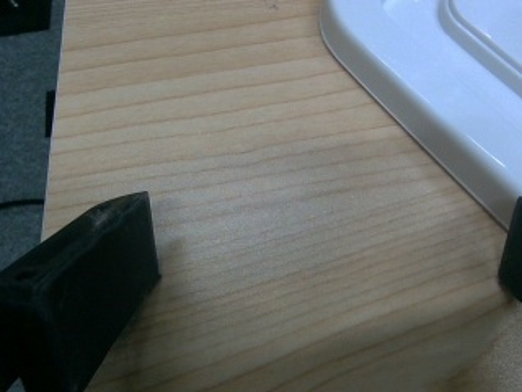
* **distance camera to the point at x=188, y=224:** 10.9 centimetres.
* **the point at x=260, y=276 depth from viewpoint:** 10.0 centimetres.
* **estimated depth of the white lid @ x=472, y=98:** 10.5 centimetres.
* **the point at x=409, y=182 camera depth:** 10.8 centimetres.
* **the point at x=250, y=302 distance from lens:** 9.8 centimetres.
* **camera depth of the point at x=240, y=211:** 10.9 centimetres.
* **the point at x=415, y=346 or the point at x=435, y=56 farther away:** The point at x=435, y=56.
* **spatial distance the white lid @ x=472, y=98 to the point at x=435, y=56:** 2.1 centimetres.
